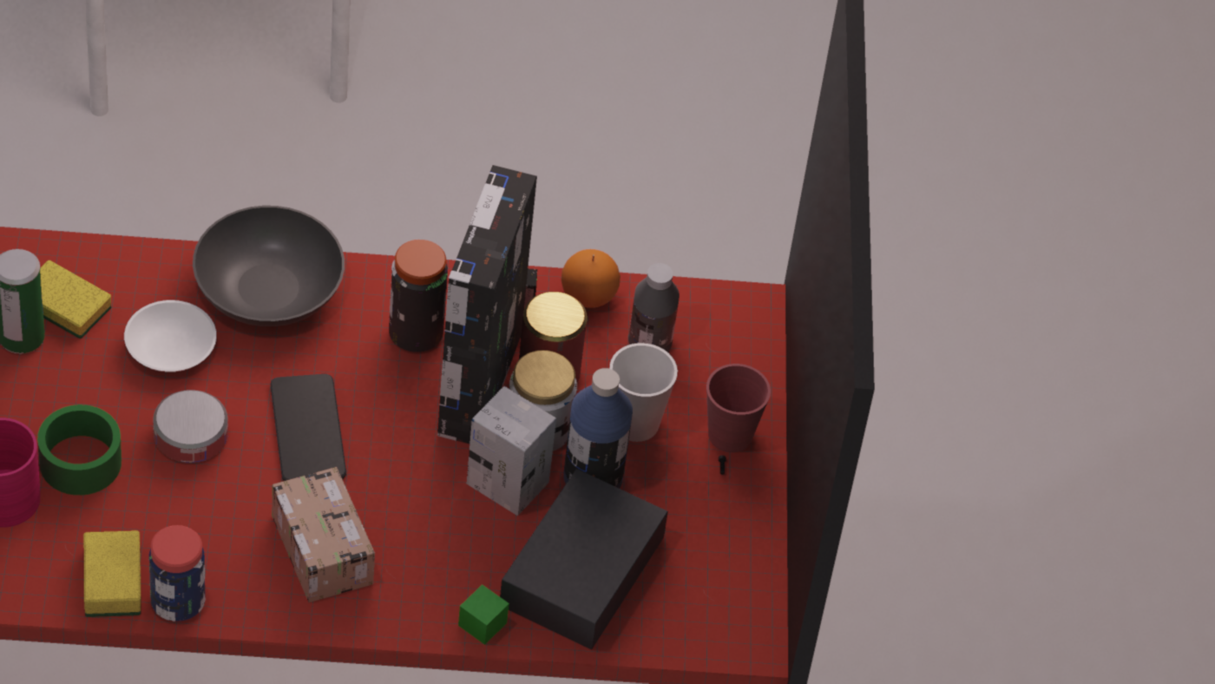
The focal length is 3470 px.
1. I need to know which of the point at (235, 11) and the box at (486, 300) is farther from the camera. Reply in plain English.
Between the point at (235, 11) and the box at (486, 300), the greater distance from the camera belongs to the point at (235, 11).
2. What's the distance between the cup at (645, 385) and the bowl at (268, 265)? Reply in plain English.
The segment joining the cup at (645, 385) and the bowl at (268, 265) has a length of 0.49 m.
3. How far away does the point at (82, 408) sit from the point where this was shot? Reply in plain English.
Seen from the camera, the point at (82, 408) lies at a depth of 3.95 m.
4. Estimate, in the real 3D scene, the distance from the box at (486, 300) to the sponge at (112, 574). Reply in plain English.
From the box at (486, 300) to the sponge at (112, 574) it is 0.51 m.
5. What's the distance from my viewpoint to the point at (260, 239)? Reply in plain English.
The range from the camera to the point at (260, 239) is 4.17 m.
